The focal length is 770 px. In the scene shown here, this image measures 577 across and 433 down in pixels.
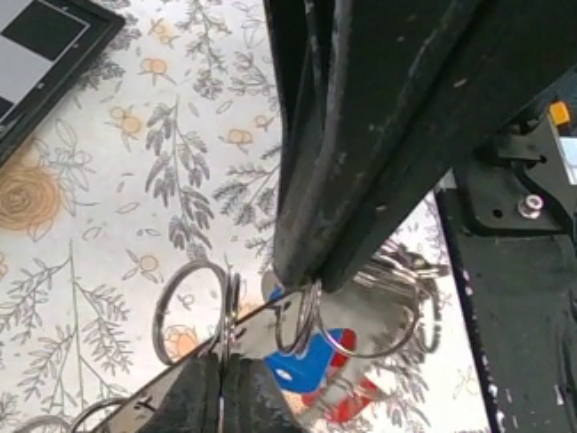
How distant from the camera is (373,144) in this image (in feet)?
0.361

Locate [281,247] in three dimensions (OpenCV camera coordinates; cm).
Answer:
(-0.1, 0.6, 13.8)

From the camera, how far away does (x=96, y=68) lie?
1.480 feet

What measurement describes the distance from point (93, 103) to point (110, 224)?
8.1 cm

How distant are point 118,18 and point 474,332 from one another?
0.883ft

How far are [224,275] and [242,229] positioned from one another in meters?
0.039

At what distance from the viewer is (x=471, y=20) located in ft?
0.309

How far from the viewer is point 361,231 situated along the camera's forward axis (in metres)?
0.126

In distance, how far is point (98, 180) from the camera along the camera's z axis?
41.0 cm

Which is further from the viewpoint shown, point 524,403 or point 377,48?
point 524,403

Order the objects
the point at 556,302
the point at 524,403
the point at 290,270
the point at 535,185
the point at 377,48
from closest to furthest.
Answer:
the point at 377,48, the point at 290,270, the point at 524,403, the point at 556,302, the point at 535,185

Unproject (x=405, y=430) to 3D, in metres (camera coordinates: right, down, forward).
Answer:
(0.057, 0.106, 0.373)

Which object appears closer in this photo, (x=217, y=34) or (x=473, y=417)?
(x=473, y=417)

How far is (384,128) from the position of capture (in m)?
0.108

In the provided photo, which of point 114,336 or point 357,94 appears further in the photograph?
point 114,336

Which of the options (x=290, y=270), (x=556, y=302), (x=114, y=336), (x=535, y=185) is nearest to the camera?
(x=290, y=270)

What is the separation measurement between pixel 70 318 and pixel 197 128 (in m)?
0.139

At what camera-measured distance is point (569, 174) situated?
481 millimetres

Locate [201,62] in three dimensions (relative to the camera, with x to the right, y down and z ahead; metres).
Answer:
(-0.054, -0.093, 0.472)

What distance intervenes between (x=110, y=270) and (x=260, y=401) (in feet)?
0.931

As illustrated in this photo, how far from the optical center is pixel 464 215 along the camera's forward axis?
0.452 meters

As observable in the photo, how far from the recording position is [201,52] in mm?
477

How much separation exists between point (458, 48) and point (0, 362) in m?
0.304
